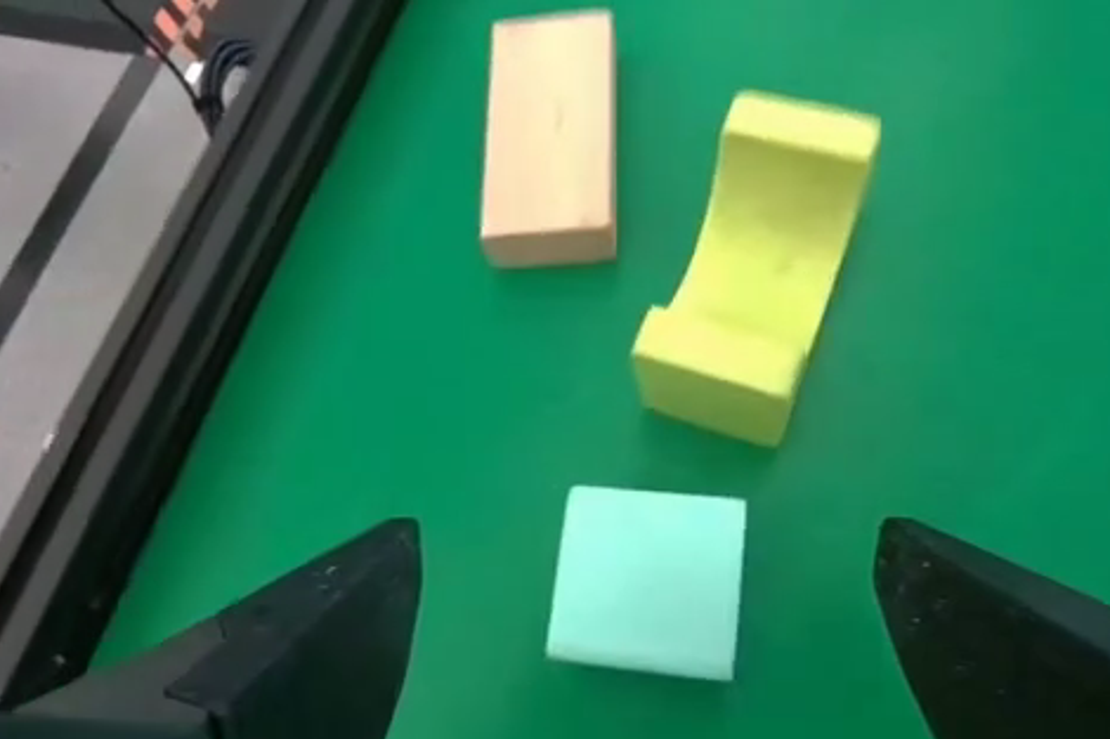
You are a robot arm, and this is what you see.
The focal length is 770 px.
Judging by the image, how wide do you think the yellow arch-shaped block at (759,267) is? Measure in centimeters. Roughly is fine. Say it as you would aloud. Three centimetres
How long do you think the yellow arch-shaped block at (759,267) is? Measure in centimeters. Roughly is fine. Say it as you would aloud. Seven centimetres
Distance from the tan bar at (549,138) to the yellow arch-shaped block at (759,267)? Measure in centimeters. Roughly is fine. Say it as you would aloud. Six centimetres
